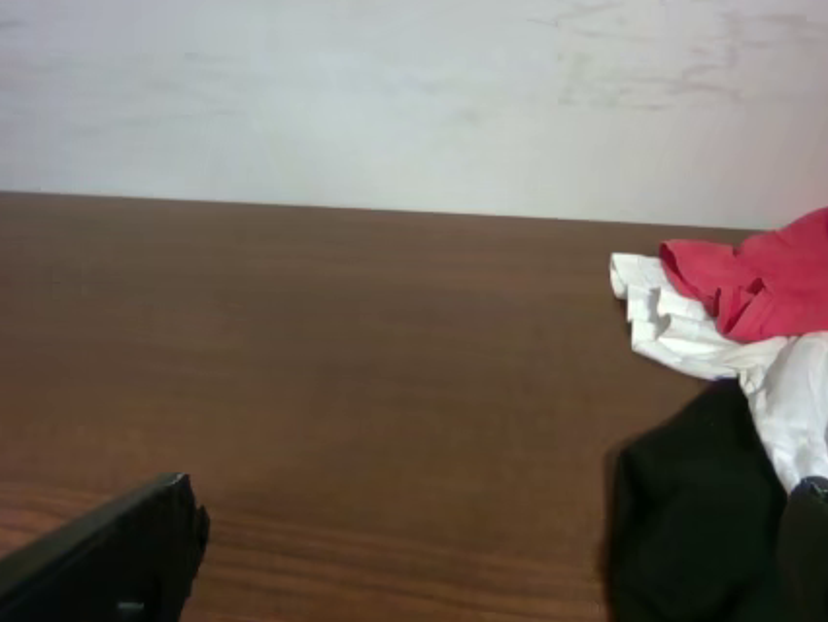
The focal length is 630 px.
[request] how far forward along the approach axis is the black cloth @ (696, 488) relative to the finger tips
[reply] 15.3 centimeters.
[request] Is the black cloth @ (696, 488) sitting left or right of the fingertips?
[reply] Right.
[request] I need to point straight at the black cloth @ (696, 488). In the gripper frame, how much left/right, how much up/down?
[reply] 9.5 centimeters to the right and 14.0 centimeters down.
